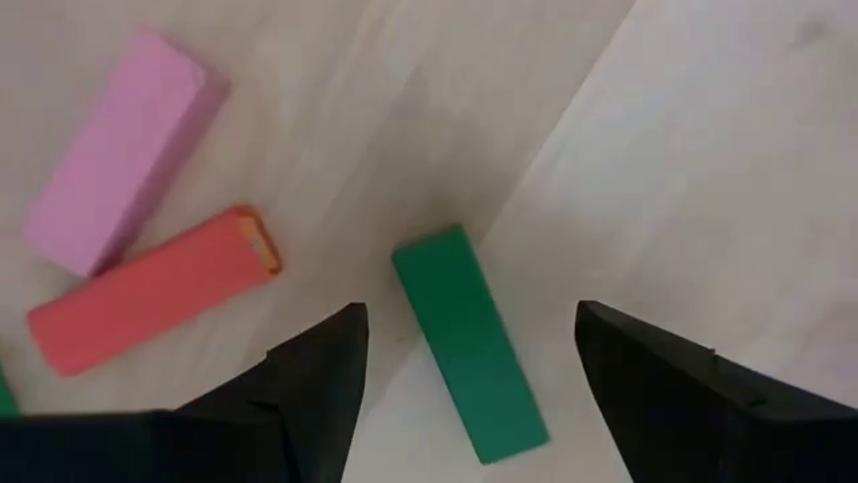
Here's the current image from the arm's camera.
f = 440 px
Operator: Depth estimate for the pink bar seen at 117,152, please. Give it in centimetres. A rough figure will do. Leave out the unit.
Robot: 13
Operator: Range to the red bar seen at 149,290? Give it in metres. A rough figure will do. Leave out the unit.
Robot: 0.13
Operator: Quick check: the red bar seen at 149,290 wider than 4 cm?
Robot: No
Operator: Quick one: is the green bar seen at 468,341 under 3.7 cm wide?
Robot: Yes
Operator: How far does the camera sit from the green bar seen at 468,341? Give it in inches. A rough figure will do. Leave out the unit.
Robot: 6
